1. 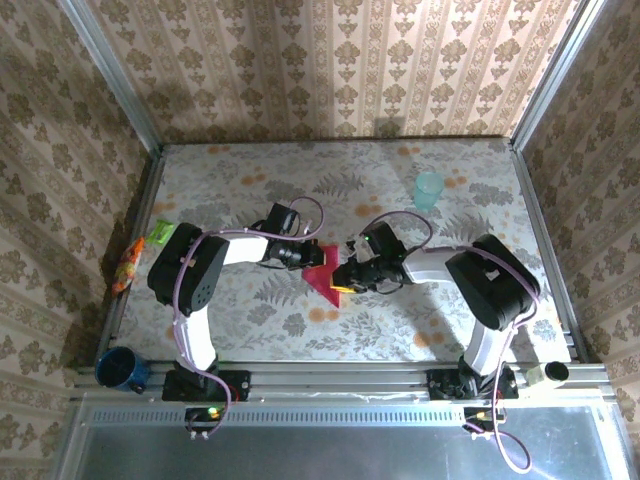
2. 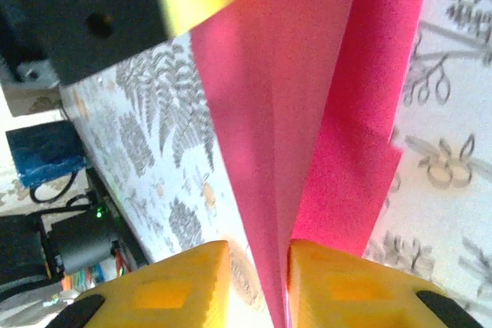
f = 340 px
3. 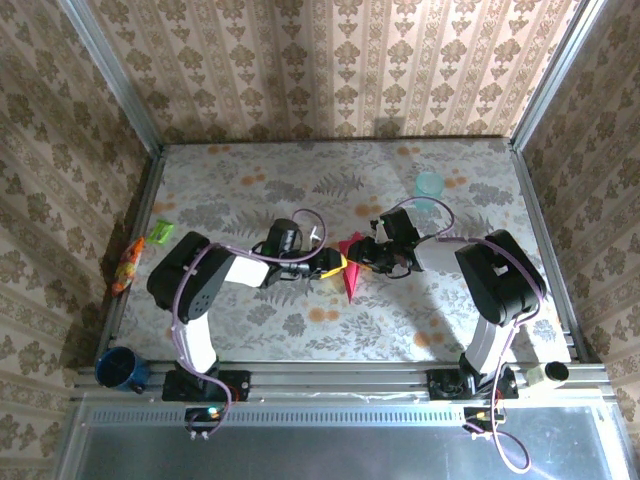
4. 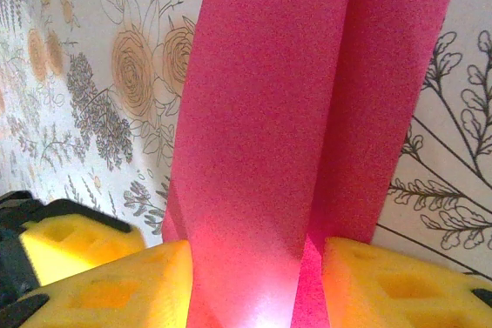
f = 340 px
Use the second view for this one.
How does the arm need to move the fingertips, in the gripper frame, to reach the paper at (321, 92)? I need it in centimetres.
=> 1.7 cm right, 4.2 cm up and 1.6 cm forward, gripper frame.
